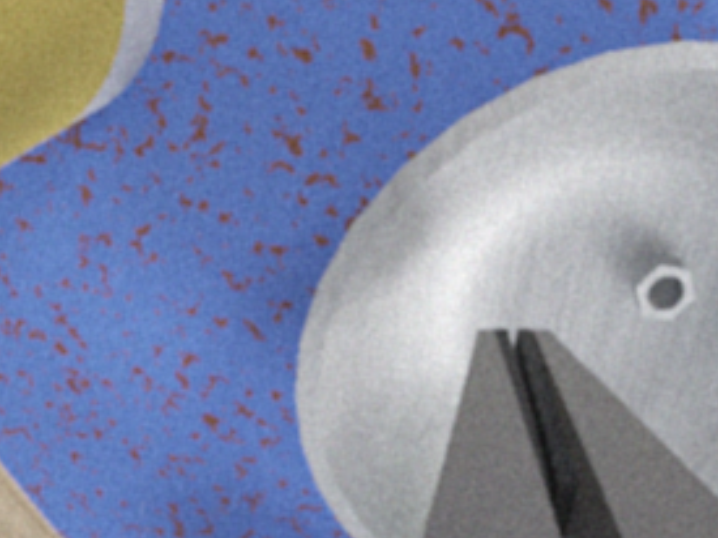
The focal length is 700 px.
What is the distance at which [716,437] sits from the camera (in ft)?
0.407

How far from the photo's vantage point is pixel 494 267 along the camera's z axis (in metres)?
0.116

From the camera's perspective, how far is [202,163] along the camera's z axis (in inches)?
4.63

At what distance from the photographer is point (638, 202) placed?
0.355ft

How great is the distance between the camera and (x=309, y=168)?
0.116m

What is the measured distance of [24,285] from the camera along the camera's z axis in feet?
0.440

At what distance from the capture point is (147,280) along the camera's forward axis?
13.0 cm

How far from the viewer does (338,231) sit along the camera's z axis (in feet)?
0.396
